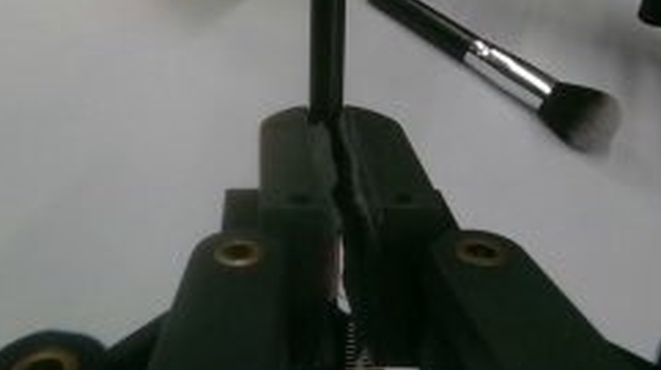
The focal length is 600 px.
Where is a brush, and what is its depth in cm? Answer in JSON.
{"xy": [497, 61], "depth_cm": 33.6}
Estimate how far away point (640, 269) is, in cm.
26.4
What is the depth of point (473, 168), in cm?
28.9
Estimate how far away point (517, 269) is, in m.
0.07
